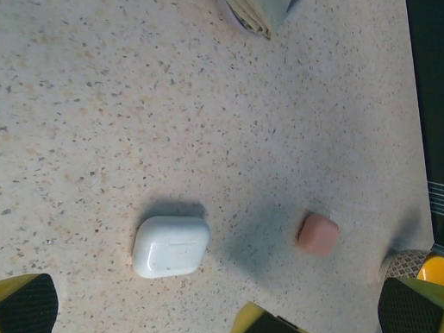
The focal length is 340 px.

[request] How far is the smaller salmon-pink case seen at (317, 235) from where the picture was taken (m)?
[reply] 0.37
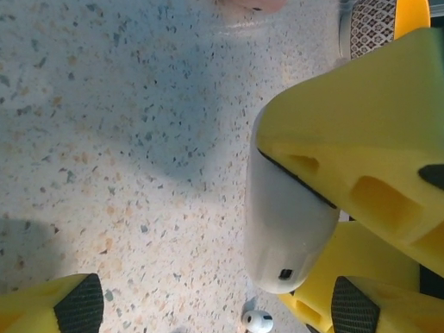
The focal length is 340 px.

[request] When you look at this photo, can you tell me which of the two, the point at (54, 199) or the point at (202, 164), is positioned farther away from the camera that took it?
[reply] point at (202, 164)
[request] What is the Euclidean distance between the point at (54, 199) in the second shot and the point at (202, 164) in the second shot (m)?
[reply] 0.08
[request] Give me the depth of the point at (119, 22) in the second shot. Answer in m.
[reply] 0.11
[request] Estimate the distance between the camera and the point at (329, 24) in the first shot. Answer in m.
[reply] 0.33
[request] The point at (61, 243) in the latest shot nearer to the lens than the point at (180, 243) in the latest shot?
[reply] yes
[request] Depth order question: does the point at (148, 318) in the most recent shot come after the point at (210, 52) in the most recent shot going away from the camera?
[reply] no
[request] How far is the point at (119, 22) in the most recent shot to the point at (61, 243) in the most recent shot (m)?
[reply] 0.07
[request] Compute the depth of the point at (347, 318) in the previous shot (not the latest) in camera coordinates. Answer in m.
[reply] 0.55
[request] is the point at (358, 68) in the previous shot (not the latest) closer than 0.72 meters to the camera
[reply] yes
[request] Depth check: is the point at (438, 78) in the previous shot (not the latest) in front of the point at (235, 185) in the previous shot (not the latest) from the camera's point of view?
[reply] no
